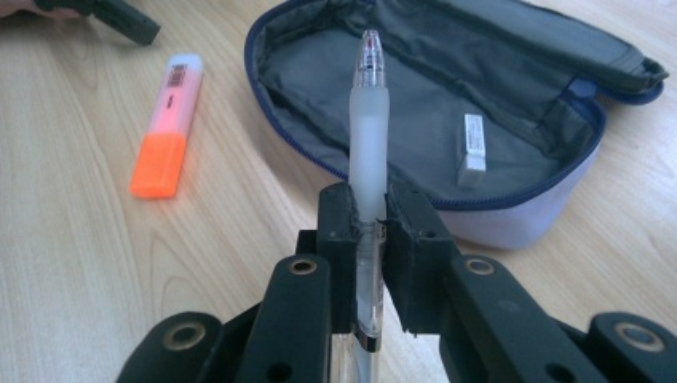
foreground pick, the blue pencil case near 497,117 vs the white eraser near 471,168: white eraser
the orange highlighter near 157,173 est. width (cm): 2.3
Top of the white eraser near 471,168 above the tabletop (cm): 2.7
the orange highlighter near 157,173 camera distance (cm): 19.9
